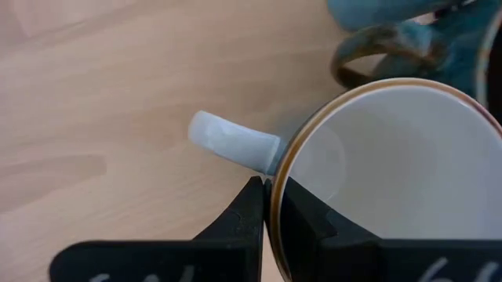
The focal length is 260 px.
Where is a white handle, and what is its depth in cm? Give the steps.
Position in the image: (246, 146)
Edge pixels: (228, 159), (240, 125)
Apparent span = √((240 - 228)² + (159 - 125)²) = 36 px
Physical span ≈ 1.4 cm
Depth = focal length × physical span / apparent span = 260 × 1.4 / 36 = 10.1 cm
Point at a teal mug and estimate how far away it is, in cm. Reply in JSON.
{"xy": [440, 52], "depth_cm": 10.9}
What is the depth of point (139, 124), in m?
0.190
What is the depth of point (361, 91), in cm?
8.9
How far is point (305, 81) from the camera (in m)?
0.216
